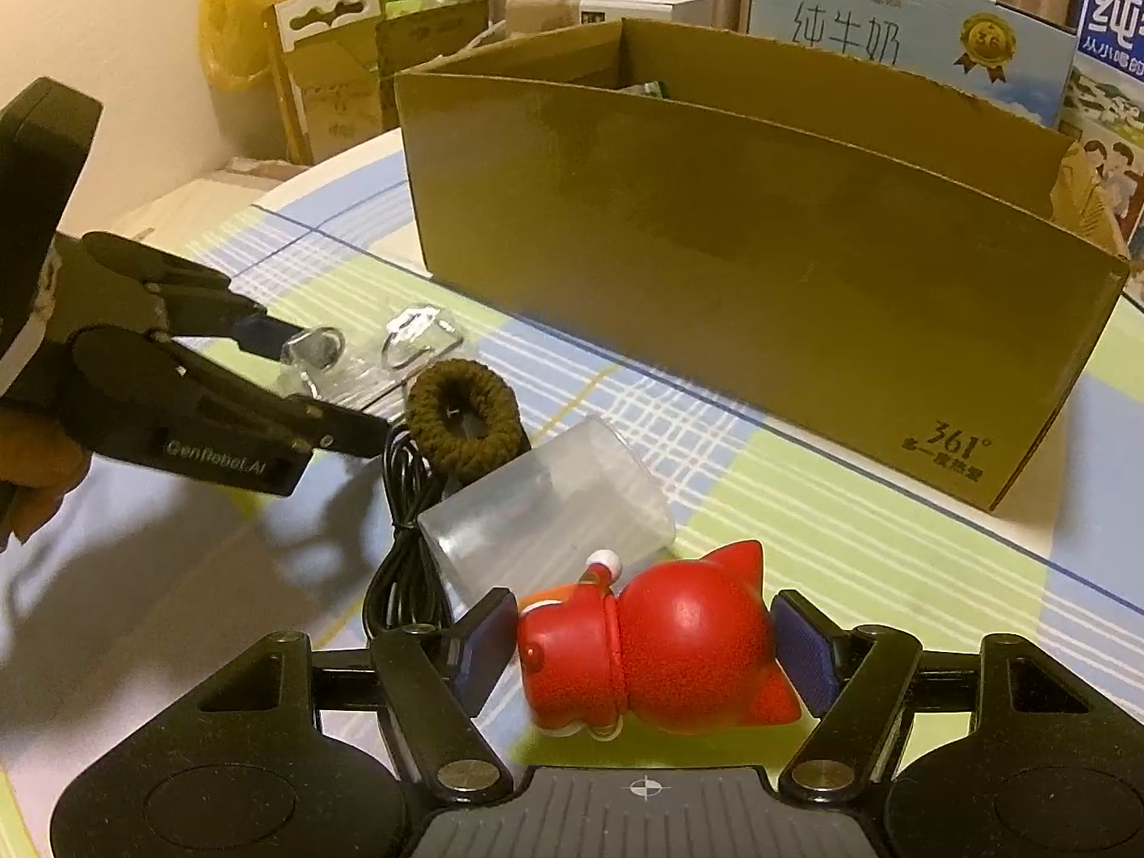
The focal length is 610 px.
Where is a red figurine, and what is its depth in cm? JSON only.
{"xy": [679, 650], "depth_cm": 11.9}
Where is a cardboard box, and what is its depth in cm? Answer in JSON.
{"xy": [855, 249], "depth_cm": 19.4}
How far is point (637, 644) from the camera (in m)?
0.123
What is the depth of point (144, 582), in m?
0.188
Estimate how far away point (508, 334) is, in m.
0.305
